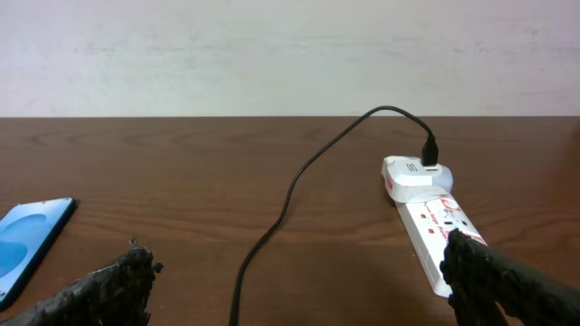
How far to the left or right of where the gripper is pointing is the black plug @ <430, 153>? Reply in plain English. The arm's lateral step to align the jaws with the black plug @ <430, 153> is 15.9 cm to the right.
Please tell me the depth of the black plug @ <430, 153> as seen from the camera. Reply in plain English. The estimated depth of the black plug @ <430, 153> from the camera is 33.0 cm.
Is the narrow white power strip socket @ <431, 216> sitting left or right of the fingertips? Reply in plain English. To line up with the narrow white power strip socket @ <431, 216>, the gripper must shift right.
Distance from the jaw tips to the phone @ <33, 223> along the approach axis? Reply in plain English. Counting only the direction the gripper points, the phone @ <33, 223> is ahead of the jaw tips by 20.6 cm.
